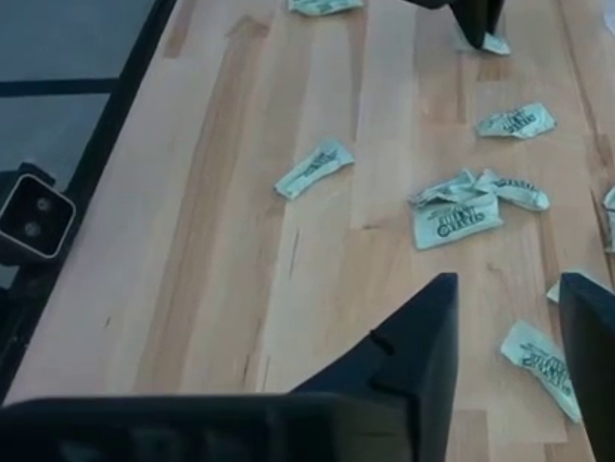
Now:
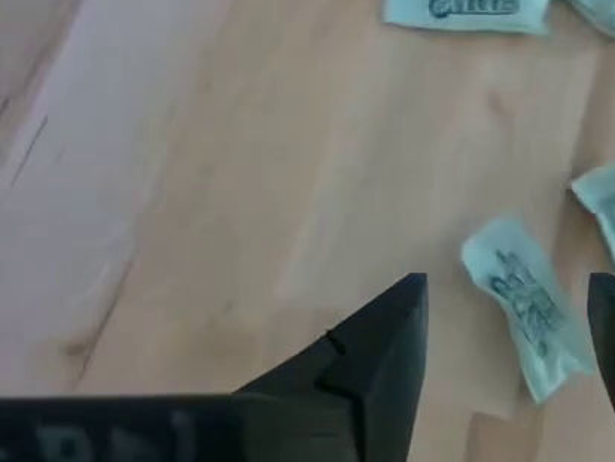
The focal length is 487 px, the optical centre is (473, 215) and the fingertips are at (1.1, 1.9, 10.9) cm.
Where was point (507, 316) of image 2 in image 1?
[538, 377]
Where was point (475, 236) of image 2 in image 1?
[506, 339]
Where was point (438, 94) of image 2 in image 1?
[458, 275]
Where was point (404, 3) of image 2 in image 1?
[424, 236]
